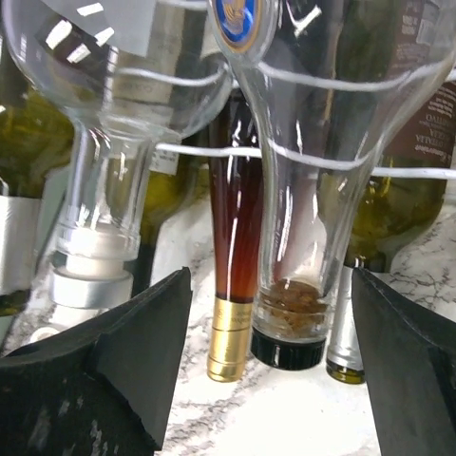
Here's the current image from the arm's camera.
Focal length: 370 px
Depth-wise, along the approach, the white label at (163, 163) lies in front of the fingers by 126 millimetres.
Distance from the claw tips to the wine bottle at (25, 137) is estimated at 153 millimetres.
To grasp the white label at (163, 163), the jaws have to slide left.
